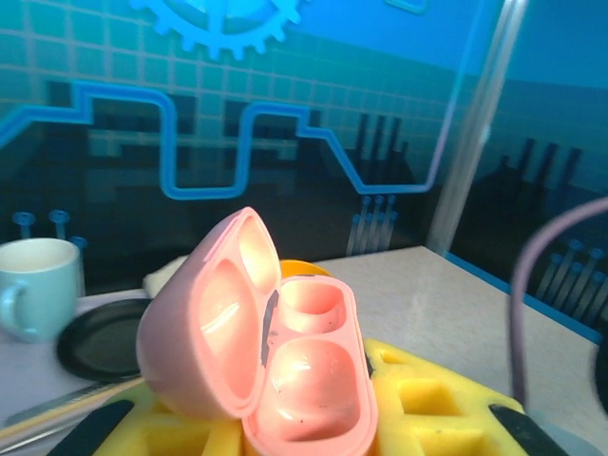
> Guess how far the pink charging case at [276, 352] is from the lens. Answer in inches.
2.7 inches.
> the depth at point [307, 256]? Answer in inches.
29.1 inches.
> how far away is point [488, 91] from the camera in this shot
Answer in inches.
31.3 inches.
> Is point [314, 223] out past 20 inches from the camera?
Yes.
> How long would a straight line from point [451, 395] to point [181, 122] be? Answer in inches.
20.6 inches.
